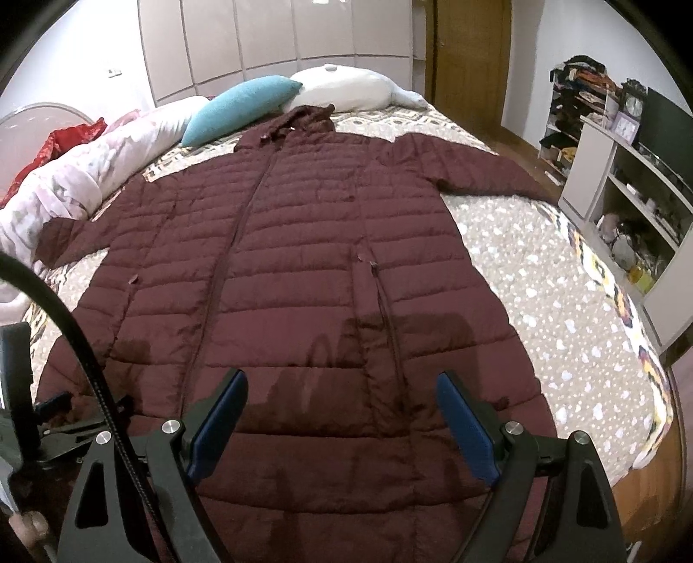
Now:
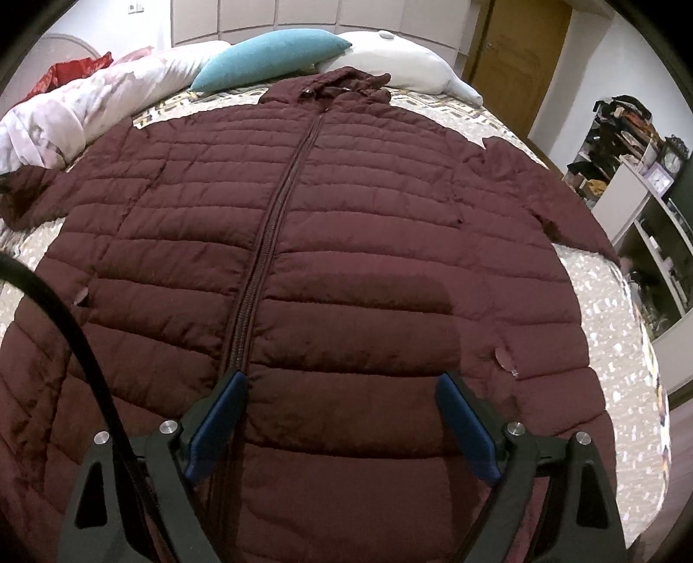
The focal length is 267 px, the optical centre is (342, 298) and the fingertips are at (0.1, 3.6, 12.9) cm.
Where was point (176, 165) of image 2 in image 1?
[183, 203]
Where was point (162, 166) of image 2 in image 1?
[174, 205]
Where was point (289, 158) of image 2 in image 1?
[252, 187]
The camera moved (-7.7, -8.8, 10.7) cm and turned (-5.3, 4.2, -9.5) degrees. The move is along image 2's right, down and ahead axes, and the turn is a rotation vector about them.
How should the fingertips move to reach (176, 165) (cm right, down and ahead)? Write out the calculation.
Match in image 1: (183, 203)
Lens distortion: too large to triangulate
Estimated depth ≈ 20.7 cm
Right of the camera ≈ -16.8 cm
Down from the camera ≈ -13.5 cm
From the fingertips = (right, down, depth) - fingertips = (-16.8, -13.5, 20.7) - (0.1, 3.6, 12.9) = (-16.9, -17.1, 7.8) cm
If I closed now, would that point be between the fingertips? no
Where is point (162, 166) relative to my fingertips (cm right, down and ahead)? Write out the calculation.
Match in image 1: (174, 205)
Lens distortion: too large to triangulate
Estimated depth ≈ 20.2 cm
Right of the camera ≈ -18.4 cm
Down from the camera ≈ -13.5 cm
From the fingertips = (right, down, depth) - fingertips = (-18.4, -13.5, 20.2) - (0.1, 3.6, 12.9) = (-18.5, -17.1, 7.3) cm
If I closed now, would that point be between the fingertips? no
